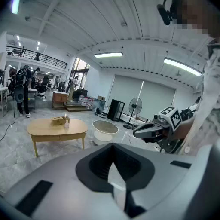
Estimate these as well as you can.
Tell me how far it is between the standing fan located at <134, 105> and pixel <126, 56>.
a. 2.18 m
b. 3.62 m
a.

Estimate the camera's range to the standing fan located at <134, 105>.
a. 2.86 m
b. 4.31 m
a.

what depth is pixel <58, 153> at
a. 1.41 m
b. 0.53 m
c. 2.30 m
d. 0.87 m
d.

